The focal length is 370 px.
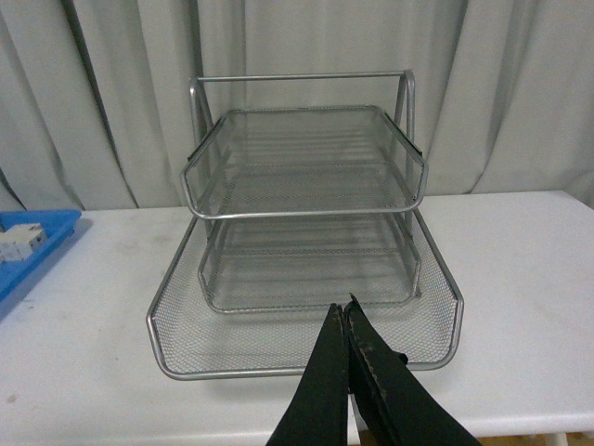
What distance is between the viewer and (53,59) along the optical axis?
1.828 feet

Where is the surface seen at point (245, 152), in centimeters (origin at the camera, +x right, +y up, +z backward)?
(-9.5, 13.5, -67.2)

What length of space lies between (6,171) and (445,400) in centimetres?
79.3

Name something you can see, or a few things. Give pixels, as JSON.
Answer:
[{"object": "rack", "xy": [306, 214]}]

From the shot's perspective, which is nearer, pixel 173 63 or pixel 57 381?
pixel 57 381

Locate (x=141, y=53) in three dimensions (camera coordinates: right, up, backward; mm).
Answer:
(-243, 271, -572)

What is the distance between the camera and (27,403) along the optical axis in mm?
379

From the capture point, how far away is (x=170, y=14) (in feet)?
1.741

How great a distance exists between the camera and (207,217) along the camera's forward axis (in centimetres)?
36.6

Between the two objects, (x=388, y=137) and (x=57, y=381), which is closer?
(x=57, y=381)

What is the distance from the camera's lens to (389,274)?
0.545 meters

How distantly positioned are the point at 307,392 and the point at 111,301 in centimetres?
51.8

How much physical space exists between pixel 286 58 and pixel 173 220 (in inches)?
13.91

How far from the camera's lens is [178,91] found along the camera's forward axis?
23.30 inches

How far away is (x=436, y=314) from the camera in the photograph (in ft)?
1.038

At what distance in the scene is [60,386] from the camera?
1.301ft

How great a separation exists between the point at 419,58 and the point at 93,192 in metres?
0.633

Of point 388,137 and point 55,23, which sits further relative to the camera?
point 388,137
